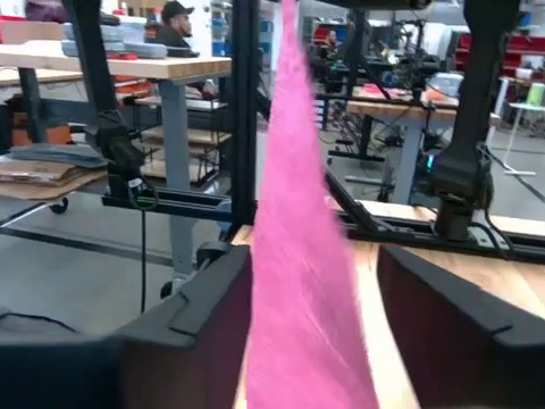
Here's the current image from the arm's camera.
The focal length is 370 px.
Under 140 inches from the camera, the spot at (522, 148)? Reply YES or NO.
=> NO
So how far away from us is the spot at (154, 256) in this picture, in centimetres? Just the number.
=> 188.8
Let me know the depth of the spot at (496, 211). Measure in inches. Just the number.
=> 103.4
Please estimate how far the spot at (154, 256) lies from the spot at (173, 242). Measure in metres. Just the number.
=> 0.372
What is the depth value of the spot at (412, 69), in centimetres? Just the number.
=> 204.2
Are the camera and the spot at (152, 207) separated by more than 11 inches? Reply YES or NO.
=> YES
